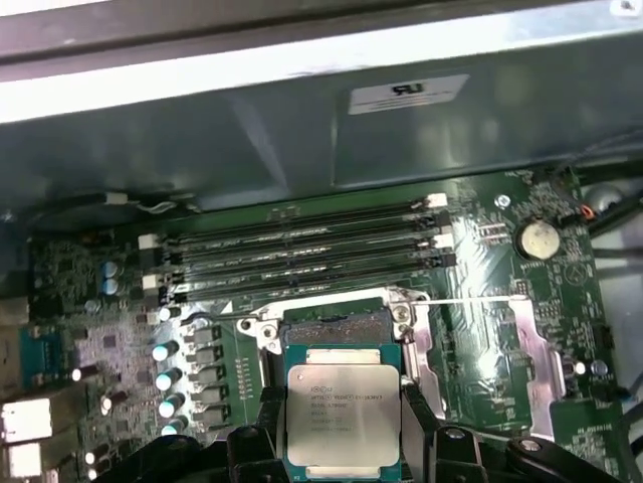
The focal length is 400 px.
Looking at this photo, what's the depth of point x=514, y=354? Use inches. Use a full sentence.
The camera depth at point x=514, y=354 is 8.3 inches.

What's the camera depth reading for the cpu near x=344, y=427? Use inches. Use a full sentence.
As far as I can tell, the cpu near x=344, y=427 is 5.9 inches from the camera.

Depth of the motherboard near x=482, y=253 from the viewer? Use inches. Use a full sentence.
Seen from the camera, the motherboard near x=482, y=253 lies at a depth of 8.4 inches.

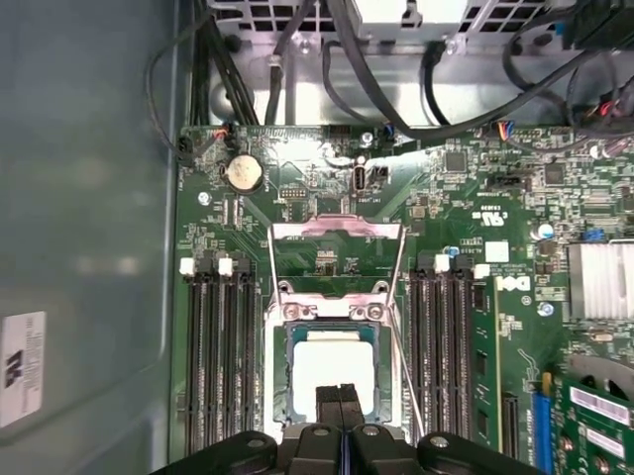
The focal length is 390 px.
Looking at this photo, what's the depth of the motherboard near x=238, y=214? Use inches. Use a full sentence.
The camera depth at the motherboard near x=238, y=214 is 9.0 inches.

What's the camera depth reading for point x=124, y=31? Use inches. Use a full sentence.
As far as I can tell, point x=124, y=31 is 6.7 inches from the camera.

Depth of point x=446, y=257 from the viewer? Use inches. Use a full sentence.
Seen from the camera, point x=446, y=257 lies at a depth of 8.1 inches.

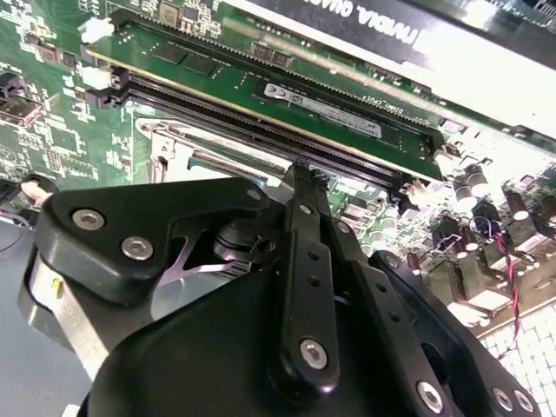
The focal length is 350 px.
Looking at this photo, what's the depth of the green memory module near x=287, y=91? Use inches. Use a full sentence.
The camera depth at the green memory module near x=287, y=91 is 5.2 inches.

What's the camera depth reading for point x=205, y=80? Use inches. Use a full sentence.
As far as I can tell, point x=205, y=80 is 4.8 inches from the camera.

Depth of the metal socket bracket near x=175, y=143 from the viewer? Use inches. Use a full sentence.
Seen from the camera, the metal socket bracket near x=175, y=143 lies at a depth of 6.7 inches.

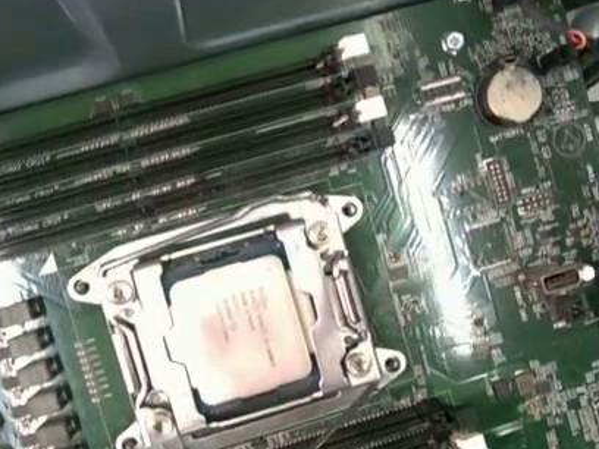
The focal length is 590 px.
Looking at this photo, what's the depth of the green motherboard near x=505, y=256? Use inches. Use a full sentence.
The camera depth at the green motherboard near x=505, y=256 is 8.3 inches.

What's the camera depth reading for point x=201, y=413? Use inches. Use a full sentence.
As far as I can tell, point x=201, y=413 is 7.5 inches from the camera.

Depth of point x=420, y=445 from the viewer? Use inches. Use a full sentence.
Seen from the camera, point x=420, y=445 lies at a depth of 7.9 inches.

